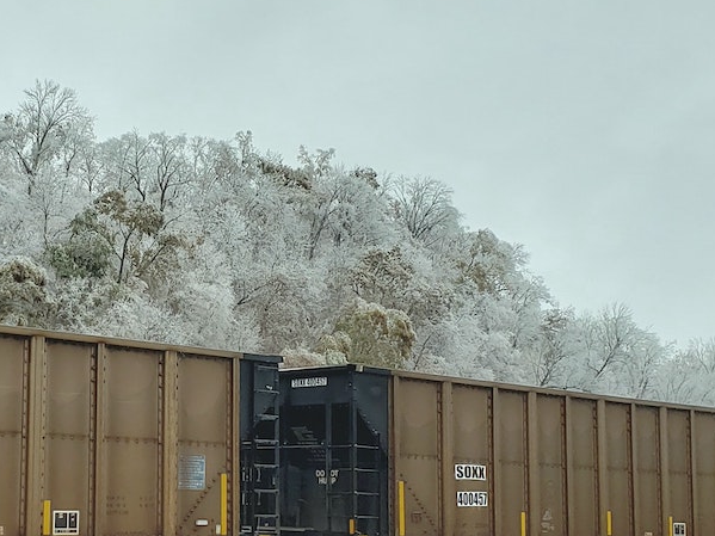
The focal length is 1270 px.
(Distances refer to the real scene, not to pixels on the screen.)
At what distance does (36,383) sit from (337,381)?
538cm

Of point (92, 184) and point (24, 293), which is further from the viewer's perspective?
point (92, 184)

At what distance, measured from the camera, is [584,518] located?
69.9 feet

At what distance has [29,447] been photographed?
13893 mm

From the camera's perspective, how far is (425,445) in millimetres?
18670

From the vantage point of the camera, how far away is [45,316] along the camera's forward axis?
4925cm

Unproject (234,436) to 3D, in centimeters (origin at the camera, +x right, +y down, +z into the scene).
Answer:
(-160, 220, 1645)

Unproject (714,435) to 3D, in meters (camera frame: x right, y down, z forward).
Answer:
(6.53, 3.11, 24.46)

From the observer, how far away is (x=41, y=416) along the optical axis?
45.9 ft

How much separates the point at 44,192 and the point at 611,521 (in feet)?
172

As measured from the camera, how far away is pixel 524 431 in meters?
20.5

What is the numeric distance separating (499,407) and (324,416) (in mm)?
3035

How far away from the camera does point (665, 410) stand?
23137 mm

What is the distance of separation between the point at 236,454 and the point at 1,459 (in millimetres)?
3645

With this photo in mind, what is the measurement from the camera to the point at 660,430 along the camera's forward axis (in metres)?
23.0

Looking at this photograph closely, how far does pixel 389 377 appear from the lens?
18.3 meters

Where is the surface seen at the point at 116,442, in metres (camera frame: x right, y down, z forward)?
(-2.88, 2.09, 14.91)

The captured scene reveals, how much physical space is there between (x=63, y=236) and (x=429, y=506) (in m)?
44.9

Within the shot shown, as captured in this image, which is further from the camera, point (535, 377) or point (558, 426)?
point (535, 377)

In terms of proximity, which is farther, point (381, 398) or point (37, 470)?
point (381, 398)

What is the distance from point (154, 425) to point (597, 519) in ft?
30.0

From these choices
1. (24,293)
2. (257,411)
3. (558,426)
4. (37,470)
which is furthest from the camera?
(24,293)

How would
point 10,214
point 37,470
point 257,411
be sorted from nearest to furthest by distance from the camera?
point 37,470 → point 257,411 → point 10,214
